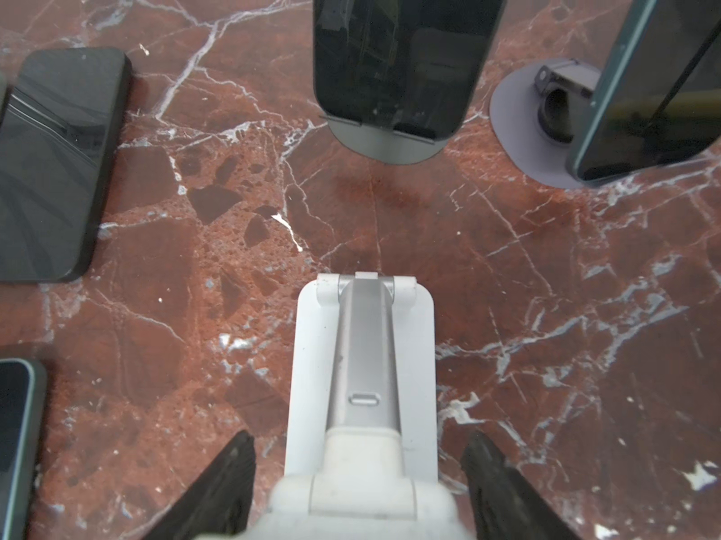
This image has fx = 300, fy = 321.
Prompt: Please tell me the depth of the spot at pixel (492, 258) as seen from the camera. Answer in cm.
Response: 16.5 cm

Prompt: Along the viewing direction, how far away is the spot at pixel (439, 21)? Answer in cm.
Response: 11.5 cm

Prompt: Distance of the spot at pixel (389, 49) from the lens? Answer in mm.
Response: 125 mm

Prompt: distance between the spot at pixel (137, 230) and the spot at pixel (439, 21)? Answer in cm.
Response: 18.1 cm

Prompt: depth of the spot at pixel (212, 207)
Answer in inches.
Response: 7.0 in

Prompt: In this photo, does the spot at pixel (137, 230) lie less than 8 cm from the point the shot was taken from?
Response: no

